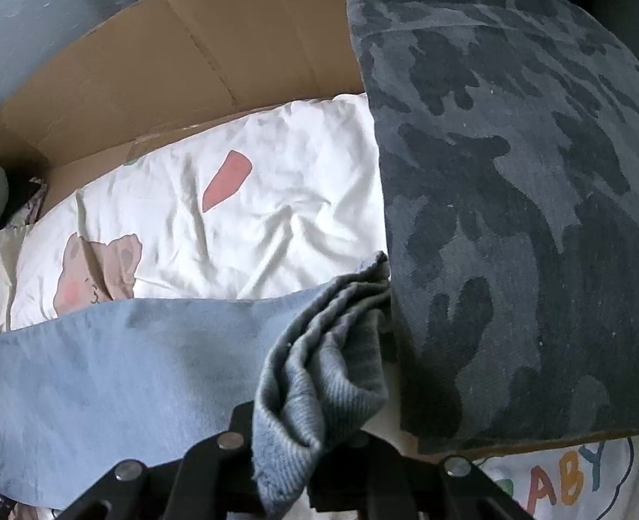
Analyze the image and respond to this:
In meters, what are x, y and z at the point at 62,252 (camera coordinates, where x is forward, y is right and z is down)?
(0.395, -0.387, -0.020)

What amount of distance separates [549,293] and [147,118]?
1.802 feet

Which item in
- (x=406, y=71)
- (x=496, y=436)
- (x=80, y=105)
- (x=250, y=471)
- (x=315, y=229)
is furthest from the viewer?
(x=80, y=105)

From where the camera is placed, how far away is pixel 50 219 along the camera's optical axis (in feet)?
1.457

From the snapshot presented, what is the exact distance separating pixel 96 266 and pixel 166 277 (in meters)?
0.130

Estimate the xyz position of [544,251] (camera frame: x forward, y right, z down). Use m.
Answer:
(0.112, 0.091, -0.005)

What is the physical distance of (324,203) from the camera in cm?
31.3

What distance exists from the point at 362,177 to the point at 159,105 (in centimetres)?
33.8

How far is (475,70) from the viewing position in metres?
0.155

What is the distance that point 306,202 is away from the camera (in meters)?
0.320

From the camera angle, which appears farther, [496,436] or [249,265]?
[249,265]

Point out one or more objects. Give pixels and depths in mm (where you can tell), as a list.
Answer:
- grey camouflage cushion (531, 223): 117 mm
- jeans (114, 370)

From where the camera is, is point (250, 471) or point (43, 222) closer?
point (250, 471)

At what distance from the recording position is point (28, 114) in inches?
15.56

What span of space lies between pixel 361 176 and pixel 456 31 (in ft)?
0.551

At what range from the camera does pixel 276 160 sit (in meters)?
0.350

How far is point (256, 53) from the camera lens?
0.343 meters

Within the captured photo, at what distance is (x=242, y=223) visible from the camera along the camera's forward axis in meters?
0.333
